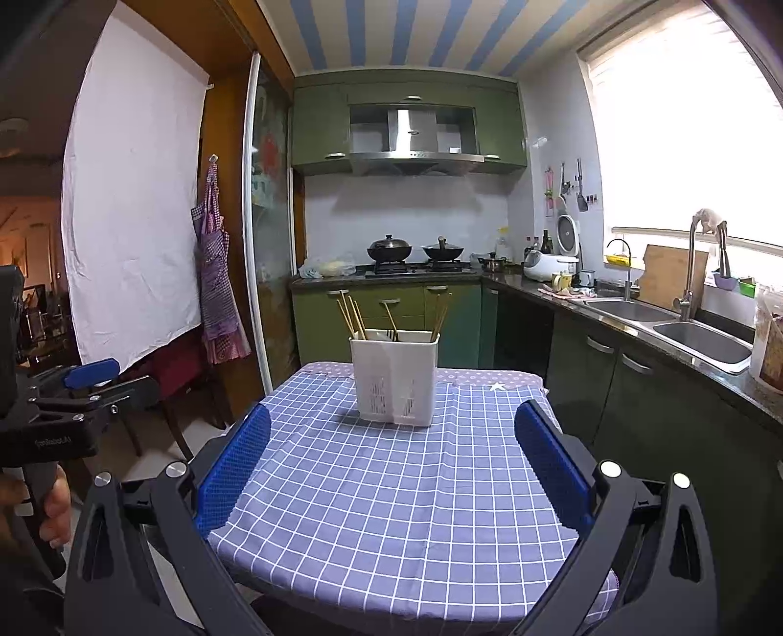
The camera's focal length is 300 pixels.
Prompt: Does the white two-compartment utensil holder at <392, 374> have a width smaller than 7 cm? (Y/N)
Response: N

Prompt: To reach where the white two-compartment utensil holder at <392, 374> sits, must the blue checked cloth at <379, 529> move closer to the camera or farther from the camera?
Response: farther

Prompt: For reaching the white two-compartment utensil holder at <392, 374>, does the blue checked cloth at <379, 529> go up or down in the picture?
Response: up

